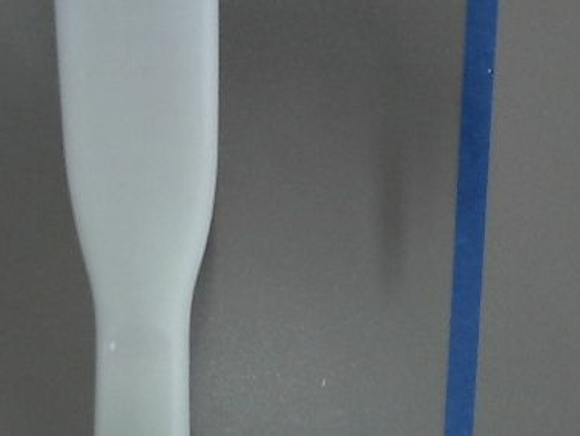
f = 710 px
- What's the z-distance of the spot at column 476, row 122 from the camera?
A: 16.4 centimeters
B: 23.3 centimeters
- B
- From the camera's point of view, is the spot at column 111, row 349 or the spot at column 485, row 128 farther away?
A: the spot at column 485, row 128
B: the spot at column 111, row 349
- A
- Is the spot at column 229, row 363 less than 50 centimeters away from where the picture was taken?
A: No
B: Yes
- B
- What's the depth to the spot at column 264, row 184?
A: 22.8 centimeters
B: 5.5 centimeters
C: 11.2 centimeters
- A
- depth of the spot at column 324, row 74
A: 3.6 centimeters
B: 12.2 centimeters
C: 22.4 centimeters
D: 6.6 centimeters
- C
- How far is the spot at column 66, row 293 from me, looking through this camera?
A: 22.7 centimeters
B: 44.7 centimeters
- A
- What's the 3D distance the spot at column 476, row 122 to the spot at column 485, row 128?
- 0.4 centimeters
